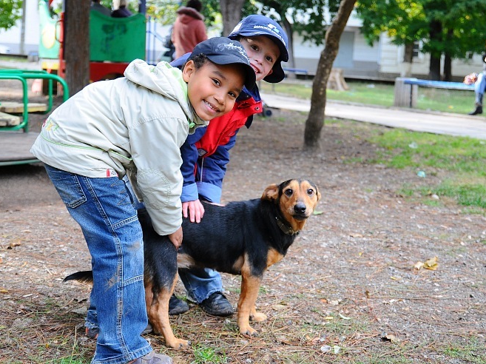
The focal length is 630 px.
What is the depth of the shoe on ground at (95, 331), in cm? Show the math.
Edge pixels: (85, 333), (152, 330)
Real size ≈ 36.2 cm
Apparent size = sqrt((152 - 85)^2 + (333 - 330)^2) = 67 px
Depth = focal length * real size / apparent size = 630 * 36.2 / 67 = 340.4 cm
